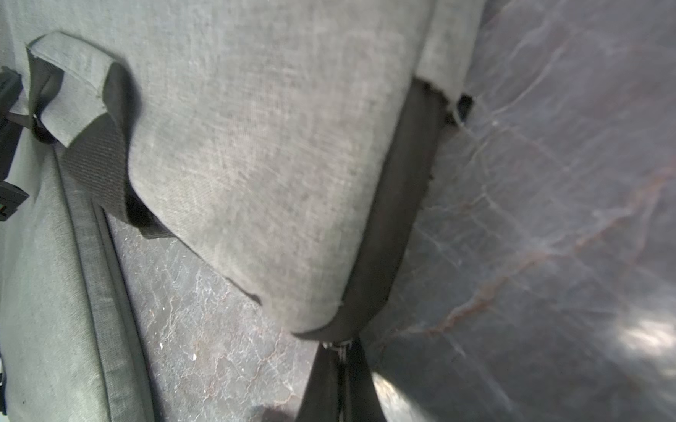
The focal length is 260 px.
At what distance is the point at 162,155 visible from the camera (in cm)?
10.3

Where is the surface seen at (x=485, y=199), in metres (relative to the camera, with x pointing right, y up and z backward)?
(0.041, 0.003, -0.070)

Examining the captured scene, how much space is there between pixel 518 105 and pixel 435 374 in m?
0.077

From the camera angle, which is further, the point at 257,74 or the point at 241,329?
the point at 241,329

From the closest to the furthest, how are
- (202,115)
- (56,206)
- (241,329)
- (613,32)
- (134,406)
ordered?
(613,32), (202,115), (241,329), (134,406), (56,206)

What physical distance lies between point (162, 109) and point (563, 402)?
0.158m

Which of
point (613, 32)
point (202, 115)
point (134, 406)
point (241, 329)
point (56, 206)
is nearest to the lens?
point (613, 32)

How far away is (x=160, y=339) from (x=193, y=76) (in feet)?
0.655

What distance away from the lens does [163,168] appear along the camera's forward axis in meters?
0.103

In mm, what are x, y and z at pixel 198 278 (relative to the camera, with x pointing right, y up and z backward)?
(-88, -40, -164)

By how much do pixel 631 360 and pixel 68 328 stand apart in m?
0.336

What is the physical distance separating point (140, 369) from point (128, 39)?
0.230 m

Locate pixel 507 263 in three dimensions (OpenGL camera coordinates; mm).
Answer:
(46, -13, -68)

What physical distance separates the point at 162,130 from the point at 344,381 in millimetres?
109

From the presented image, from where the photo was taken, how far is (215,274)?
0.497ft

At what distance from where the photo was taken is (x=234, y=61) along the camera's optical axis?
3.01 inches

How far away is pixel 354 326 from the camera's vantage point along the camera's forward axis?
3.18 inches

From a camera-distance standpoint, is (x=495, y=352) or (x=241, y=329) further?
(x=241, y=329)

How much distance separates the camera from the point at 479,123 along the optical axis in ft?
0.227

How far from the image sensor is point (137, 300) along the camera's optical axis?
22.7 centimetres

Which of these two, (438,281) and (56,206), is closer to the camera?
(438,281)

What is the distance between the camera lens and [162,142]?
0.104 m

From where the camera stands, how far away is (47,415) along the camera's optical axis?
0.850ft
